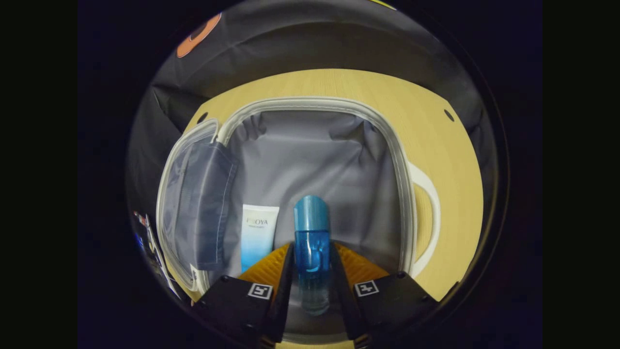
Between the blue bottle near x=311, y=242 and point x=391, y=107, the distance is 37 centimeters.
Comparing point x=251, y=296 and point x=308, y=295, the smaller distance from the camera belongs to point x=251, y=296.
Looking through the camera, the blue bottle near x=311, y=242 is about 14 centimeters away.
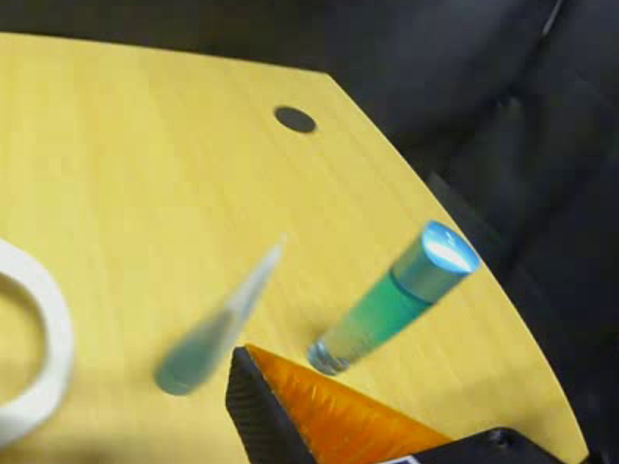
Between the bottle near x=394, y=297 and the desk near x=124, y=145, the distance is 27 centimeters.
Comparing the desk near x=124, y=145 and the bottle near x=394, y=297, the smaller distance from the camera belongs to the bottle.
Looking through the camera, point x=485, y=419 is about 39 centimeters away.
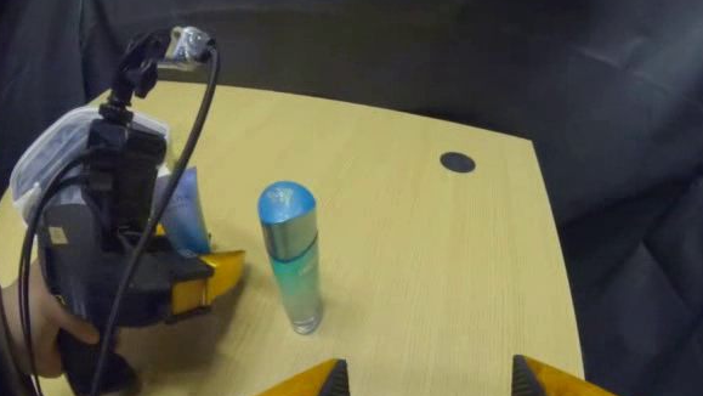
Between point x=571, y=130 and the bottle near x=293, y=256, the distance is 64 centimeters.
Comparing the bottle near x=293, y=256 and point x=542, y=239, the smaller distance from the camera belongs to the bottle near x=293, y=256.
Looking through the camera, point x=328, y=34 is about 71 centimeters away.
